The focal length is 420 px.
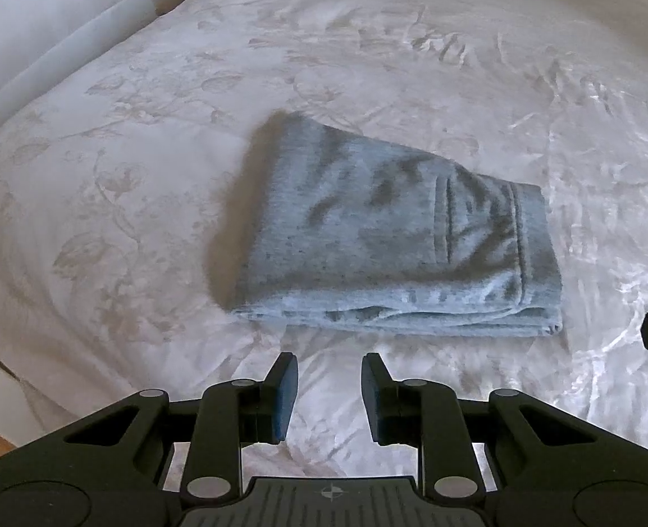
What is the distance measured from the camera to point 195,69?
0.466 metres

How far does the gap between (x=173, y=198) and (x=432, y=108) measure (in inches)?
12.19

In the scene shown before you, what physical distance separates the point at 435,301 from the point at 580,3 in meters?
0.924

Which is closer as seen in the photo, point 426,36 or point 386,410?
point 386,410

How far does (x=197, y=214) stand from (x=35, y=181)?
0.670 feet

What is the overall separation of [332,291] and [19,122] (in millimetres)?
458

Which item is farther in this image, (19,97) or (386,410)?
(19,97)

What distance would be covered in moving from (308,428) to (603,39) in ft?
2.959

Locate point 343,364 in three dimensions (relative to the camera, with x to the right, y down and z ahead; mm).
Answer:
(14, 77, 309)

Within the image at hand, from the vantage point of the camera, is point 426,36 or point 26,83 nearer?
point 426,36

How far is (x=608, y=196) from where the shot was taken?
0.393 meters

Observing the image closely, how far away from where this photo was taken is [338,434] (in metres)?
0.279

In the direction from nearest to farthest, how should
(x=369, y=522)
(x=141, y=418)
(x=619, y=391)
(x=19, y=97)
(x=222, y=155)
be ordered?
(x=369, y=522) → (x=141, y=418) → (x=619, y=391) → (x=222, y=155) → (x=19, y=97)

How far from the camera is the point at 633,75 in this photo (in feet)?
1.799

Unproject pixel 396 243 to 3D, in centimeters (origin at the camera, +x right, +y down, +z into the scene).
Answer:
(6.0, -1.7, 34.1)

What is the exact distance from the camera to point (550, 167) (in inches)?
16.29

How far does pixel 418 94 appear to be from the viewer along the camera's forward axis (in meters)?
0.469

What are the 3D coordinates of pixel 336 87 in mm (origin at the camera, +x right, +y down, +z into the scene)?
(14, -213, 470)

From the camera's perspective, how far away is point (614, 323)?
0.317 meters

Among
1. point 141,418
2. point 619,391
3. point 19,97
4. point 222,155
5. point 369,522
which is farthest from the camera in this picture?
point 19,97

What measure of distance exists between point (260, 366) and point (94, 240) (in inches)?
7.98

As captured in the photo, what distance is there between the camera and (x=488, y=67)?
0.512 m

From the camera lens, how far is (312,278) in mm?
322
